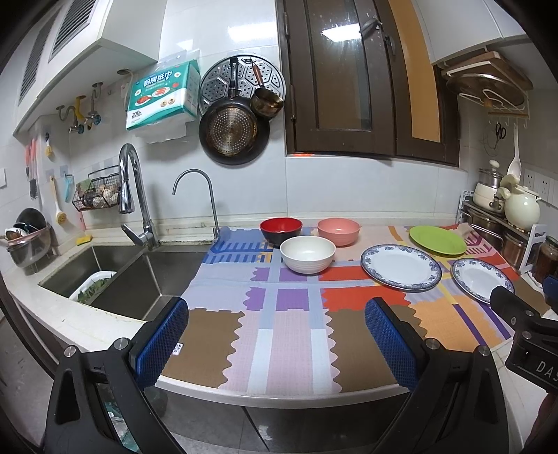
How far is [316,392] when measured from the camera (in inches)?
8.61

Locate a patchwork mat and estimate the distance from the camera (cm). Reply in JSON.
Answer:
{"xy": [286, 335], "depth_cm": 31.7}

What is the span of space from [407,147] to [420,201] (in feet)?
0.68

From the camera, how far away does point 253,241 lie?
2.137ft

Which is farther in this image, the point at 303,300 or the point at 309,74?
the point at 309,74

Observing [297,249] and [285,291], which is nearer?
[285,291]

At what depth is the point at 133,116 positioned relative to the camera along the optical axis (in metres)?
0.47

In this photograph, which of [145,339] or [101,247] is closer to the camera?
[145,339]

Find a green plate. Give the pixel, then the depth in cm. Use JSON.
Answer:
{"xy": [438, 239], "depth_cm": 57.3}

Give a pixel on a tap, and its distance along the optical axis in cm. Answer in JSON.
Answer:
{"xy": [125, 195], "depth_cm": 42.2}

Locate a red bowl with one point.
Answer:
(281,229)

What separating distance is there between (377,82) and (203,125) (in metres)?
0.56

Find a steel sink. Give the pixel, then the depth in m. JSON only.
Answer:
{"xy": [117, 279], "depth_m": 0.509}

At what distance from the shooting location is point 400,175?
2.053 feet

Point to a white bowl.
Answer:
(308, 257)

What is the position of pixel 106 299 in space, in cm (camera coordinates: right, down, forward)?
(-48.5, 17.7, 45.3)

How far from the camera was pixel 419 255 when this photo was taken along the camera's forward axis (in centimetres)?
49.0

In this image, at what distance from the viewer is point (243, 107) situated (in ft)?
1.75

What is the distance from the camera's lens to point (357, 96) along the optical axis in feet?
1.83

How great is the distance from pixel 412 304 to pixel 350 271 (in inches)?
6.64

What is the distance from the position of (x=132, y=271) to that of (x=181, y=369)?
0.48m

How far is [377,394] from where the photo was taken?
0.21m

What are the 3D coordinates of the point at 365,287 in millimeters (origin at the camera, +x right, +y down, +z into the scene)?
(186, 104, 412)
